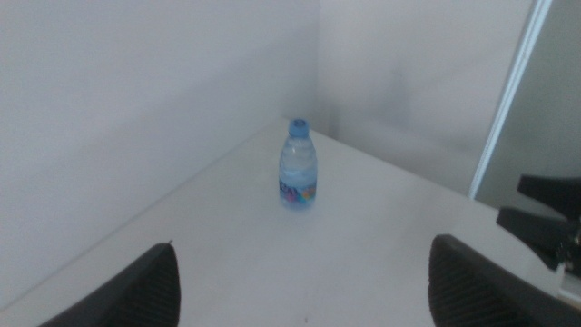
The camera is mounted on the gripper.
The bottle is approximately 0.060 m in width.
